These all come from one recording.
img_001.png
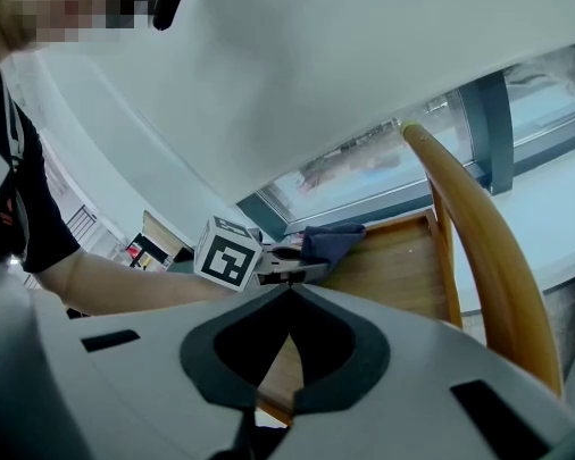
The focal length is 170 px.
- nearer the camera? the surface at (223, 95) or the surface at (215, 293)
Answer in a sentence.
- Measured from the camera, the closer of the surface at (223, 95) and the surface at (215, 293) is the surface at (215, 293).
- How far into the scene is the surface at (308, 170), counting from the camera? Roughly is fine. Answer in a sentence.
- The range from the camera to the surface at (308, 170) is 98 cm.
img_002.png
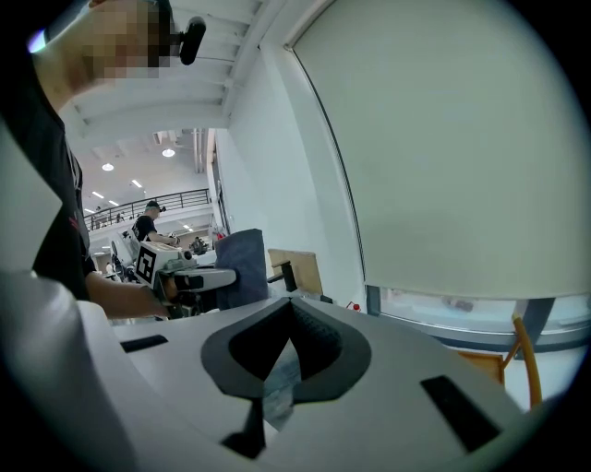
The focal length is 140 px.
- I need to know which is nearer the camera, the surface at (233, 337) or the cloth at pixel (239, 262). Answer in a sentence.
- Checking the surface at (233, 337) against the cloth at pixel (239, 262), the one with less depth is the surface at (233, 337).
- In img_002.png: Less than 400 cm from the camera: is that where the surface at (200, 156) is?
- no
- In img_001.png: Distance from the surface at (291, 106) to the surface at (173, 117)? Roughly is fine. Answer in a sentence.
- The estimated distance from the surface at (291, 106) to the surface at (173, 117) is 44 cm.
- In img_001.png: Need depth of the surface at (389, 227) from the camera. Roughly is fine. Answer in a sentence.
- From where the picture was taken, the surface at (389, 227) is about 25 cm away.
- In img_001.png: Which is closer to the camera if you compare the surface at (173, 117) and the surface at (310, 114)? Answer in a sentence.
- Looking at the surface at (173, 117) and the surface at (310, 114), the camera sits closer to the surface at (310, 114).
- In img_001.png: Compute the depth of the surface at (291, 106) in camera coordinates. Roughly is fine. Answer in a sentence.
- The surface at (291, 106) has a depth from the camera of 32 cm.
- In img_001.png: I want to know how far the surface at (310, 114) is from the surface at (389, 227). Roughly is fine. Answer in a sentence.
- The real-world distance between the surface at (310, 114) and the surface at (389, 227) is approximately 28 cm.
